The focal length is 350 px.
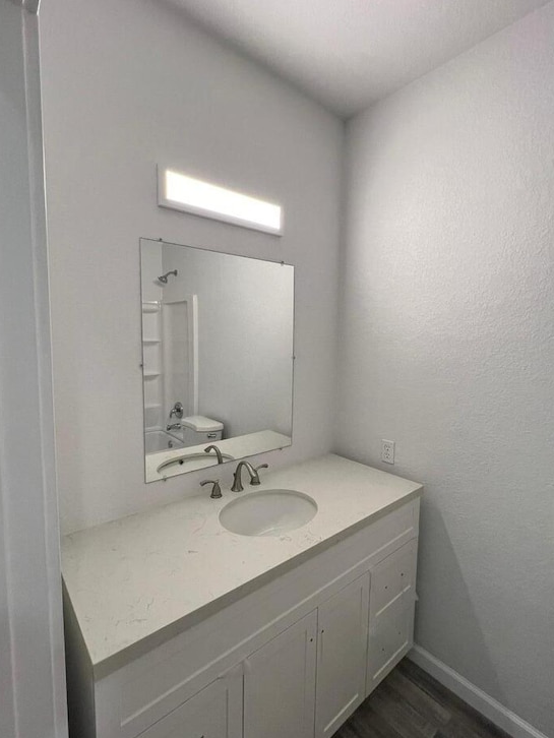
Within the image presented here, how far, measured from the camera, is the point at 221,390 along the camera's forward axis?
1.52 metres

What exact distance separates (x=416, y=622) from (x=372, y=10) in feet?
8.24

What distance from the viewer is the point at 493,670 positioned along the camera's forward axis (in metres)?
1.43

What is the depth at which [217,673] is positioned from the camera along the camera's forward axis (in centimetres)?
90

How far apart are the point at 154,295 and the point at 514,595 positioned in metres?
1.77

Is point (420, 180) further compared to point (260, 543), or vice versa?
point (420, 180)

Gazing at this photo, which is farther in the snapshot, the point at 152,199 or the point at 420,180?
the point at 420,180

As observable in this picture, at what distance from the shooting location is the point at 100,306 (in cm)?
115

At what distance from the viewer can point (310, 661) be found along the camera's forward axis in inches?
44.9

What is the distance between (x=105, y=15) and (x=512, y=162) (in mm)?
1485

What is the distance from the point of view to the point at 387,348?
171cm

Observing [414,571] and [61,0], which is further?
[414,571]

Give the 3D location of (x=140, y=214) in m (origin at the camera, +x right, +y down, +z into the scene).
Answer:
(-0.49, -0.55, 1.21)

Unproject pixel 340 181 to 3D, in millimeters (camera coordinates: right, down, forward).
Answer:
(330, -1002, 1869)

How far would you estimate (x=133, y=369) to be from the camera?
124 cm

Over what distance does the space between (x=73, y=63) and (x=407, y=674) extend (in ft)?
8.82

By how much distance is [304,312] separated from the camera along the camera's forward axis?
5.82 feet

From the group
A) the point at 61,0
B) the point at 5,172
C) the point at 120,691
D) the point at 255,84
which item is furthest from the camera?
the point at 255,84

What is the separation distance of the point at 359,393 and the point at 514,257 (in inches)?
34.5

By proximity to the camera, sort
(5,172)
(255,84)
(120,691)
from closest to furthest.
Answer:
1. (5,172)
2. (120,691)
3. (255,84)

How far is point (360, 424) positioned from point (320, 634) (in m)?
0.95

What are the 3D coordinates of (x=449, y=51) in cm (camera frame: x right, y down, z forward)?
(68, -126, 140)

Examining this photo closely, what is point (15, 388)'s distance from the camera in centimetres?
50
